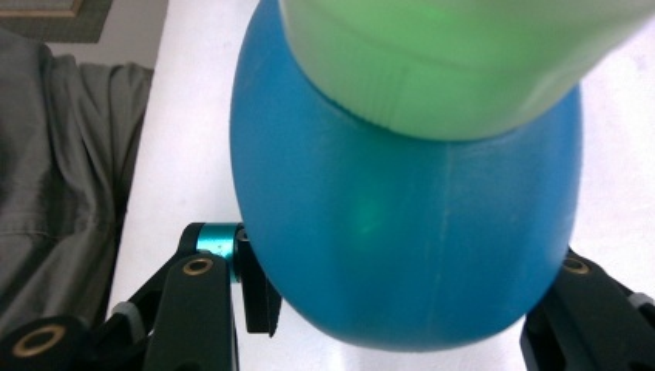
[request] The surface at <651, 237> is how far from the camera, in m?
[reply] 0.22 m
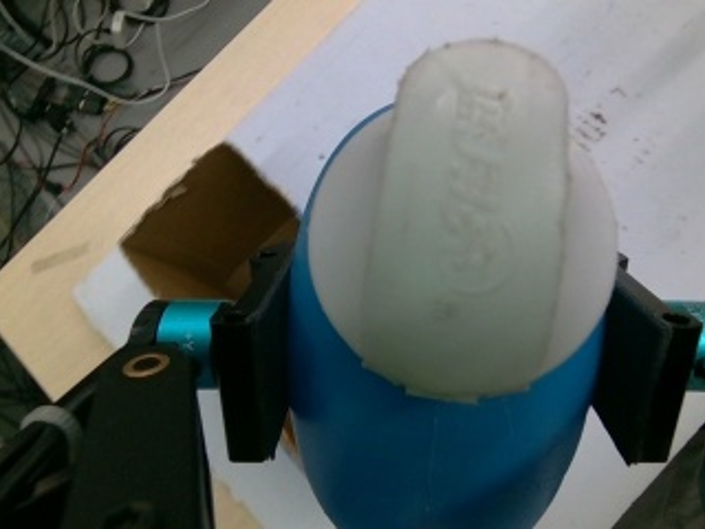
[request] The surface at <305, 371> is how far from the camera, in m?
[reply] 0.08 m
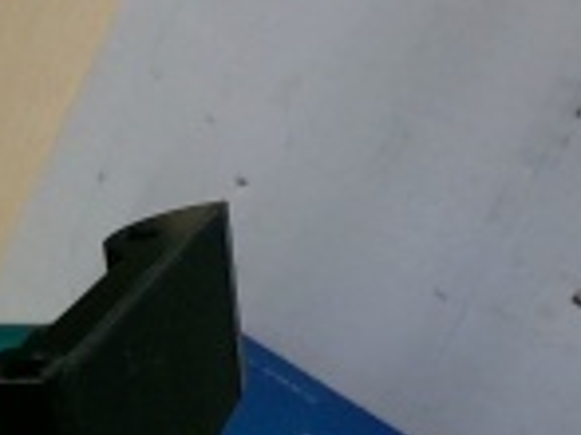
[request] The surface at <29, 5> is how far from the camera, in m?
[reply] 0.46 m
